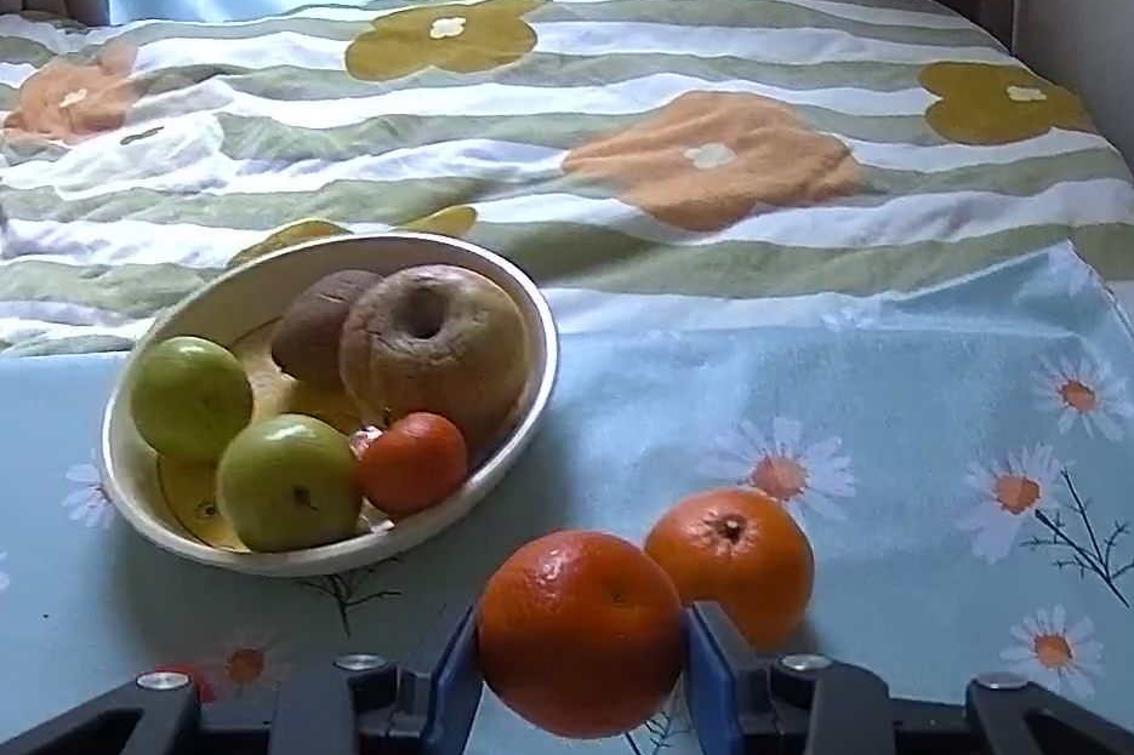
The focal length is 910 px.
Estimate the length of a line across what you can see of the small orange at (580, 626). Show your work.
Physical span ≈ 3.2 cm
Edges: (580, 531), (580, 738)
Span in the image = 738 − 531 = 207 px
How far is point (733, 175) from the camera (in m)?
0.848
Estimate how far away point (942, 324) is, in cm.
41.9
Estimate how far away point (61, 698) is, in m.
0.297
